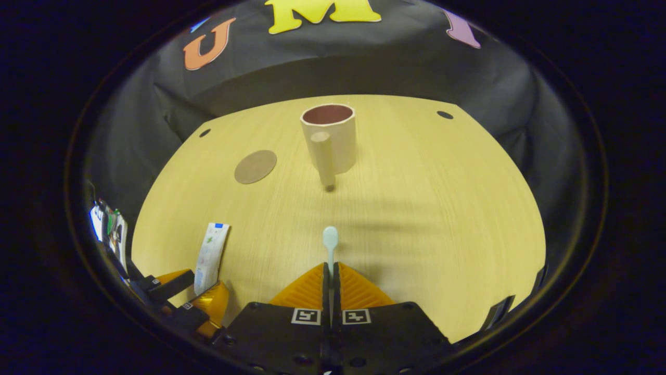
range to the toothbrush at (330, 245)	13.8 cm
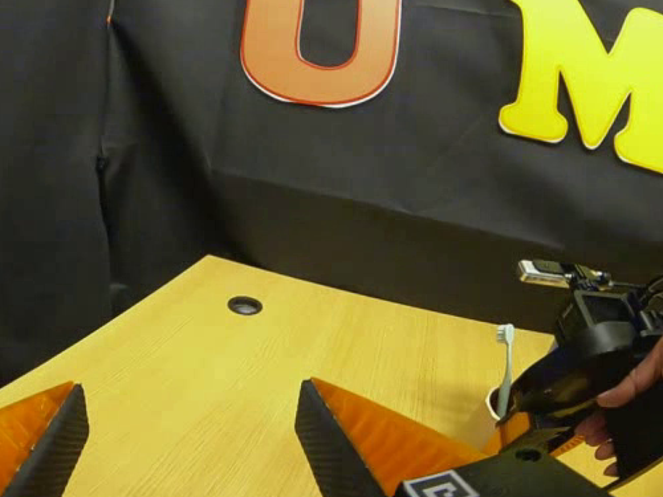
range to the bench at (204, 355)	45.7 cm
